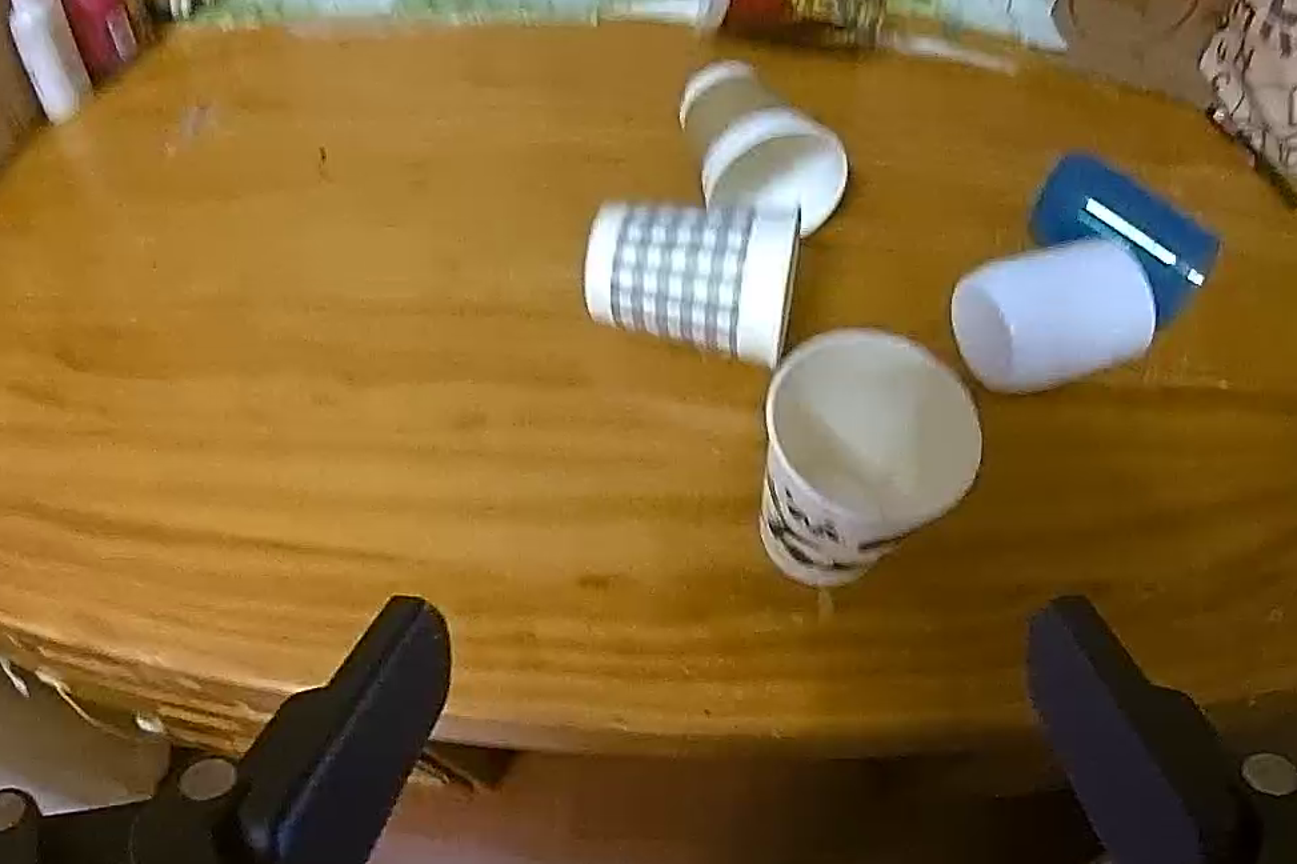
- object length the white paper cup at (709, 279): 8.6 centimeters
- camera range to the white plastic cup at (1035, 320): 34.8 centimeters
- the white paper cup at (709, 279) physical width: 5.5 centimeters
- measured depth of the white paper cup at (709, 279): 32.6 centimeters
